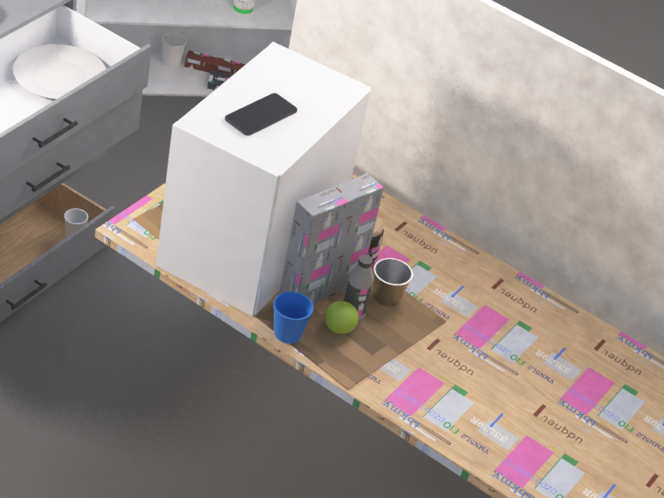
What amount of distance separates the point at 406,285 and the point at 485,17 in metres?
0.634

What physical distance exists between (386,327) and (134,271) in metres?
1.194

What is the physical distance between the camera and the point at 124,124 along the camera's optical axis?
13.406 ft

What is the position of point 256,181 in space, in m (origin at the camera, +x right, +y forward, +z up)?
(-0.156, 3.177, 0.139)

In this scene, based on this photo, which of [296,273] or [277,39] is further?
[277,39]

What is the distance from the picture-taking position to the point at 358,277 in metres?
3.366

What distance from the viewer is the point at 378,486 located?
3971 mm

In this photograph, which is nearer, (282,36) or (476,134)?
(476,134)

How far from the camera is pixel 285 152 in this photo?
320.4 centimetres

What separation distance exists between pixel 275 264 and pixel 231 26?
1.727 metres

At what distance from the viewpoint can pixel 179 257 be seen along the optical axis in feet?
11.215

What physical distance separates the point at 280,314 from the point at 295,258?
0.131 metres

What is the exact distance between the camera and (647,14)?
594.4cm

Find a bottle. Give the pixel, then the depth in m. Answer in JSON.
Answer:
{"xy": [360, 285], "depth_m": 3.371}

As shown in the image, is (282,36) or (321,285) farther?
(282,36)

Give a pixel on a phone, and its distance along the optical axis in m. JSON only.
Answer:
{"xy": [261, 114], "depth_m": 3.274}

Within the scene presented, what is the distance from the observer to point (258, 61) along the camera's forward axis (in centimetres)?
342.9

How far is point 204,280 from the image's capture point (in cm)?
341.8

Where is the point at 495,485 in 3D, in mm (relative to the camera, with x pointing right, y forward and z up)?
(335, 3156, -482)
